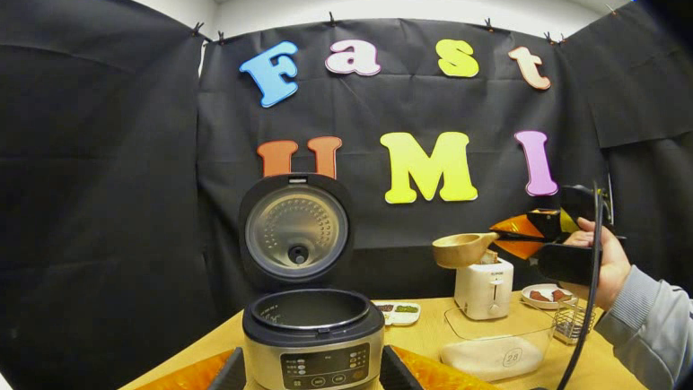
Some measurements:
Q: Would you say the point at column 309, row 187 is behind the point at column 421, row 136, depth-wise, from the camera's view? (Y/N)
A: N
Q: Is the distance from the camera to the point at column 285, row 247 smaller than the distance from the camera to the point at column 374, row 285? (Y/N)
A: Y
Q: Depth-wise, how much farther is the point at column 477, row 115 than the point at column 378, row 358, in cm?
A: 62.3 centimeters
Q: What depth would a depth sensor at the camera report for the point at column 129, row 125, in cm?
A: 72.3 centimeters
Q: Distance between the point at column 477, row 115 and the point at column 421, row 136 please
Use cm.
A: 26.1 centimeters
